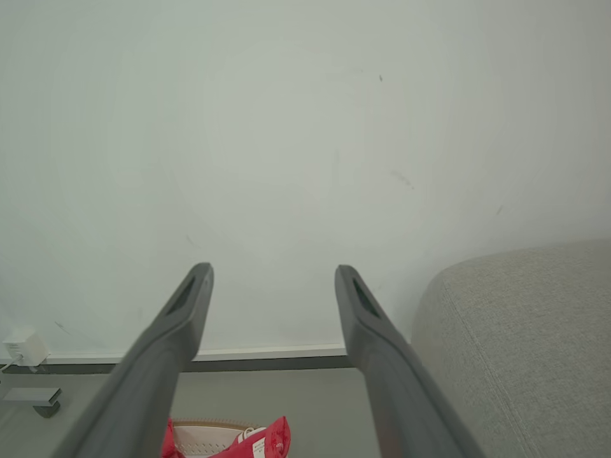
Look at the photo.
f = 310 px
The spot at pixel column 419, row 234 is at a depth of 23.3in.
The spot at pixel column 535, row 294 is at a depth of 13.8in.
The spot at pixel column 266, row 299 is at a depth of 26.6in.
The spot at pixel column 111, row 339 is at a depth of 30.2in.
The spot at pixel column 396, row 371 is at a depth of 2.8in.
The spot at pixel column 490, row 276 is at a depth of 16.0in.
